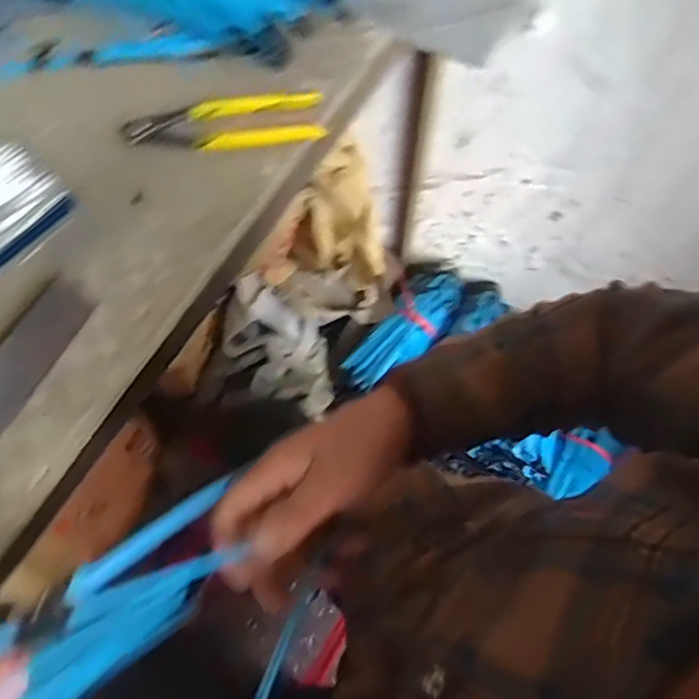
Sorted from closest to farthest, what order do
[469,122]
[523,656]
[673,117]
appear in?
[523,656] < [673,117] < [469,122]

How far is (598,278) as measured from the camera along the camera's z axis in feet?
3.20

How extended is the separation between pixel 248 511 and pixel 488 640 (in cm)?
13.5

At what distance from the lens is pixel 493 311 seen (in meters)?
1.06

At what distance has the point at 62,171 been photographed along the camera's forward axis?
480 millimetres

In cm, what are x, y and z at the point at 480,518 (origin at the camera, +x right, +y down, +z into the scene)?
(11.9, 15.2, 53.3)

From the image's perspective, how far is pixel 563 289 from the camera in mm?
1032

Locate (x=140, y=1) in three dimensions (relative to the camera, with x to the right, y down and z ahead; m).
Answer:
(-0.193, -0.322, 0.545)

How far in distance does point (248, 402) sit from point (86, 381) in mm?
629

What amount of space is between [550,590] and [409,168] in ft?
2.74

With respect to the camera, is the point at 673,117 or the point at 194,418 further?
the point at 194,418

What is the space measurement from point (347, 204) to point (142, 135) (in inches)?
20.49

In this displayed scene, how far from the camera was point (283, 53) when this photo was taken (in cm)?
53.0

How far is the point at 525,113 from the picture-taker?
0.76 meters

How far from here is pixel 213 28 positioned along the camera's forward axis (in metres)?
0.53

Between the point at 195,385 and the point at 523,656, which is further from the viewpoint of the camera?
the point at 195,385

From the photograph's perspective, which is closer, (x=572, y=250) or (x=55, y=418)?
(x=55, y=418)

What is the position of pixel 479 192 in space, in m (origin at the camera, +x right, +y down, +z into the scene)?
(0.207, -0.250, 0.937)

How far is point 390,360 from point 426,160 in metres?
0.34

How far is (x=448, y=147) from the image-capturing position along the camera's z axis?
912 mm

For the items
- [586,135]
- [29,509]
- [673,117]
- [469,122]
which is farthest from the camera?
[469,122]

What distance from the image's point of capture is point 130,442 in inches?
38.31

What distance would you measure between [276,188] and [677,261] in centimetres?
66.0
